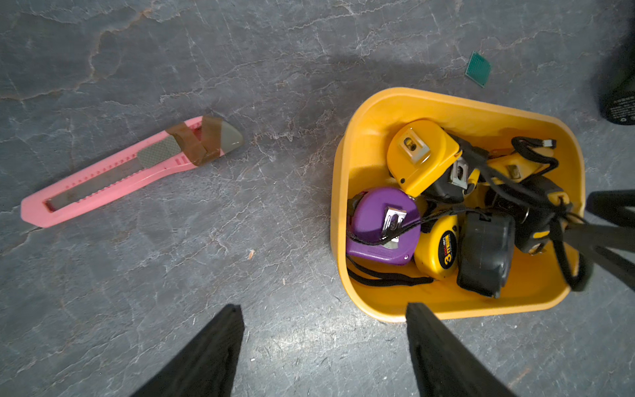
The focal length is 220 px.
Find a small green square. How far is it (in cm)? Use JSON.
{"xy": [479, 68], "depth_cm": 26.5}
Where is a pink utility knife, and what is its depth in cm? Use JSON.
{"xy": [203, 138], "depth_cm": 18.0}
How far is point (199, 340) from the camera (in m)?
0.075
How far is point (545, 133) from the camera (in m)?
0.213
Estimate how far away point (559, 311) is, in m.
0.296
